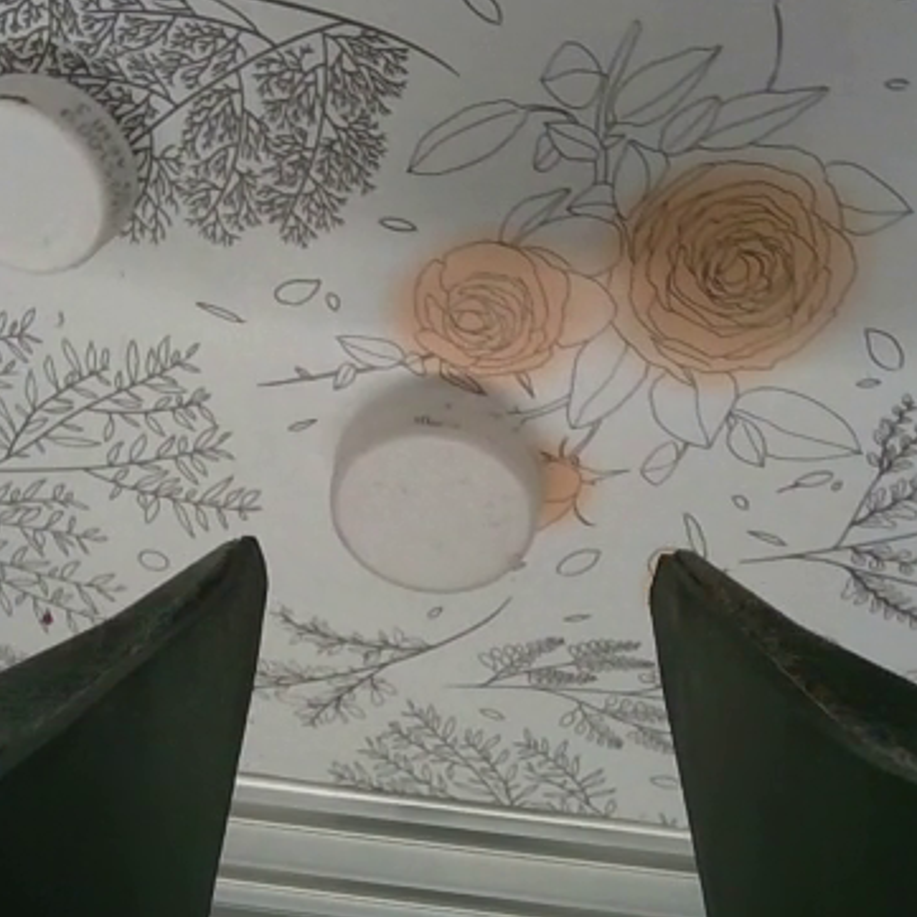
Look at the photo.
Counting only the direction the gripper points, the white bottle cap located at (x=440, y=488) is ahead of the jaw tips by 3 cm.
